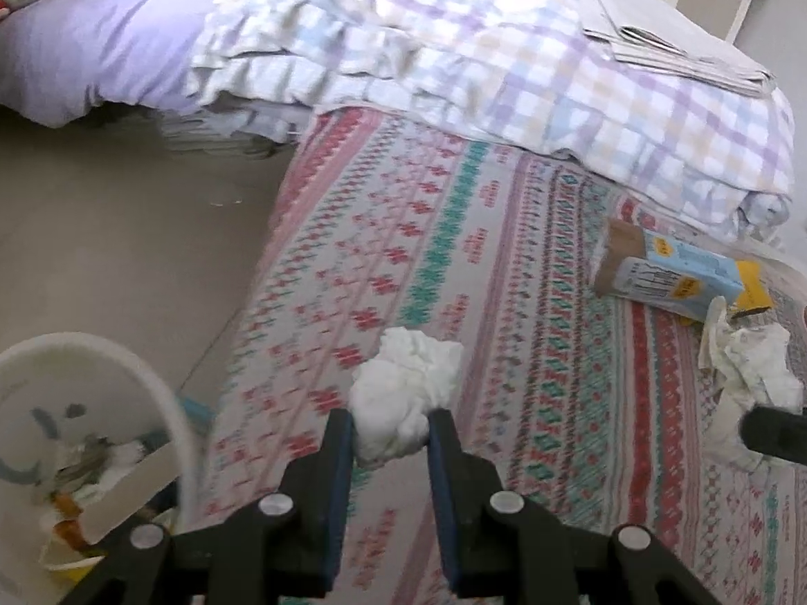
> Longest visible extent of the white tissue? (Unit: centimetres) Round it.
4 cm.
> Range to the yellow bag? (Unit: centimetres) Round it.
About 28 cm.
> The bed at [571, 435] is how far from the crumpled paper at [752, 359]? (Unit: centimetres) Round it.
Best guess: 11 cm.
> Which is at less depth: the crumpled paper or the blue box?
The crumpled paper is closest.
